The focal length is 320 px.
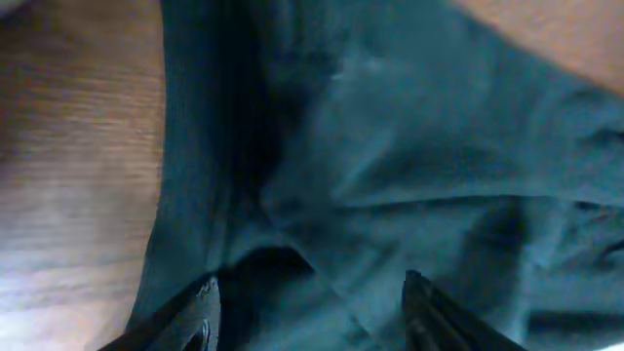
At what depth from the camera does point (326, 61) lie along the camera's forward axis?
10.6 centimetres

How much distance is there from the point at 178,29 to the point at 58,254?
0.247 feet

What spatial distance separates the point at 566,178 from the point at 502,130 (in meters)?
0.05

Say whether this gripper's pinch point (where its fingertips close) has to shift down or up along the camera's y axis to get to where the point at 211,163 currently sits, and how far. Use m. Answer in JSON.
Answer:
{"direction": "up", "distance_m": 0.038}

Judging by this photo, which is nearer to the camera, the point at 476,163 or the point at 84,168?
the point at 84,168

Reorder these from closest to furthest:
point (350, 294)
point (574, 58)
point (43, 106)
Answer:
point (43, 106) → point (350, 294) → point (574, 58)

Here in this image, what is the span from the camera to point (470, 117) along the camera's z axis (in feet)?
0.46

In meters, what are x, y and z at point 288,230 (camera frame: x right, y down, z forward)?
(-0.009, 0.020, 0.116)

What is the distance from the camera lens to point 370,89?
0.381 feet

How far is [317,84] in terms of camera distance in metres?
0.11

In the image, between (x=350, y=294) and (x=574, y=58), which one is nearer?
(x=350, y=294)

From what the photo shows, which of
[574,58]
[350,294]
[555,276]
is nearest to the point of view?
[350,294]

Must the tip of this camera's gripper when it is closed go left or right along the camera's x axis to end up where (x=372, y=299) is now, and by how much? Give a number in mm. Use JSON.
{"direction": "right", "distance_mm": 26}

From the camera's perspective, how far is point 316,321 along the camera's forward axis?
126mm

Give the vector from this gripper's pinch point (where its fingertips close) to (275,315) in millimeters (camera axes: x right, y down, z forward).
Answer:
(-13, 19, 24)

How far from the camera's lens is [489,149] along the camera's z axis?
0.15m

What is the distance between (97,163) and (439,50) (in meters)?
0.13

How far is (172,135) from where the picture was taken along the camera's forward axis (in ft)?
0.32

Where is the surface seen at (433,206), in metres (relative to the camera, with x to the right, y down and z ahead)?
(0.053, 0.013, 0.139)

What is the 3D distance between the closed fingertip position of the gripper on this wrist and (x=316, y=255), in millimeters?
26

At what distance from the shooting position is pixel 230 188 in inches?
4.20

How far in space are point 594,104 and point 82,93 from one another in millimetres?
226

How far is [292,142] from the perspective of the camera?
10.9 centimetres

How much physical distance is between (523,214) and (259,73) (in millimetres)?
144

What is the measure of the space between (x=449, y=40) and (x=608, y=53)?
0.11 m

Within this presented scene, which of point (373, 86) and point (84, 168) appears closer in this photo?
point (84, 168)

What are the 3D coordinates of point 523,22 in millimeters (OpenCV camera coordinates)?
(93, -68, 139)
